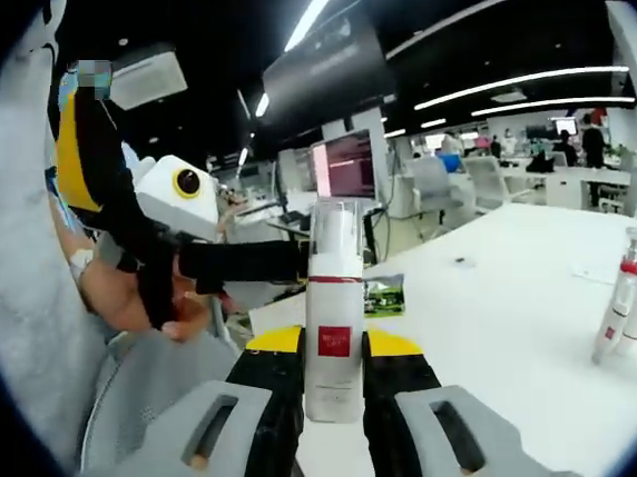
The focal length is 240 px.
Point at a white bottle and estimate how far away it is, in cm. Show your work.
Location: (335, 292)
Endpoints: (306, 310), (362, 311)
Apparent span = √((362 − 306)² + (311 − 310)²) = 56 px
Actual span ≈ 2.6 cm
Distance = focal length × actual span ÷ apparent span = 240 × 2.6 ÷ 56 = 11.1 cm
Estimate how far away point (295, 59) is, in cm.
69.5
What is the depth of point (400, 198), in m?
3.383
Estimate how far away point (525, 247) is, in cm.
47.2
